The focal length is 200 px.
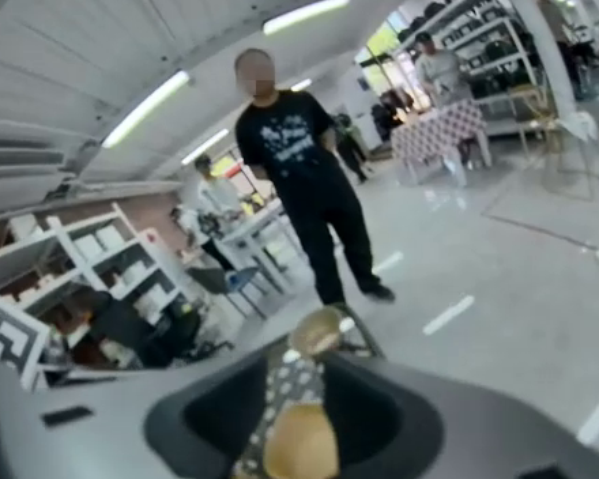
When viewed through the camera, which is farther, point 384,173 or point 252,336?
point 384,173

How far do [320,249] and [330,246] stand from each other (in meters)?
0.057

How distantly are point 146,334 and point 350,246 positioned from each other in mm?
1750

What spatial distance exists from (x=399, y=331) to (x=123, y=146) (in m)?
4.146

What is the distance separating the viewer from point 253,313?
6.551 feet

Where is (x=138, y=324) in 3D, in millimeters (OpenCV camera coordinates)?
(-1382, 715, 1377)

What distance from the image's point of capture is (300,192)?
95.7cm

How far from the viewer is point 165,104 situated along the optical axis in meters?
2.386

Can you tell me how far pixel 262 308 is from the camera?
200.6 centimetres

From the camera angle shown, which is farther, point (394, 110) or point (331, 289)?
point (394, 110)

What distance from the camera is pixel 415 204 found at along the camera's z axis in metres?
2.030

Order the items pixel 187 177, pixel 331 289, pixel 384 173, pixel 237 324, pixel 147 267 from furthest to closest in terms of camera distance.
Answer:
pixel 187 177 → pixel 384 173 → pixel 147 267 → pixel 237 324 → pixel 331 289

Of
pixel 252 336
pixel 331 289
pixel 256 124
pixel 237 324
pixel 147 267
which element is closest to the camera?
pixel 256 124

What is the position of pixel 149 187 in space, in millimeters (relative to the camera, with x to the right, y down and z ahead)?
(-3262, -1187, 3787)

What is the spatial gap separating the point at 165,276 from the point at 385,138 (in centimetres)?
654.5

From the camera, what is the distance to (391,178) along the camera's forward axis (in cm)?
322.6

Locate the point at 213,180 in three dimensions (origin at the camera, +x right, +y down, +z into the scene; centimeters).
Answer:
(-96.9, -67.8, 216.0)

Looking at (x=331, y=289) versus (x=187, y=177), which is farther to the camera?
(x=187, y=177)

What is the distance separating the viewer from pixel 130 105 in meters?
1.838

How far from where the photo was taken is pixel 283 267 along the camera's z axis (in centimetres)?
260.5

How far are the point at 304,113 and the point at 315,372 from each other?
3.160 feet

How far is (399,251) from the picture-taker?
1.562 m

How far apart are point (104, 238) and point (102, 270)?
525 millimetres
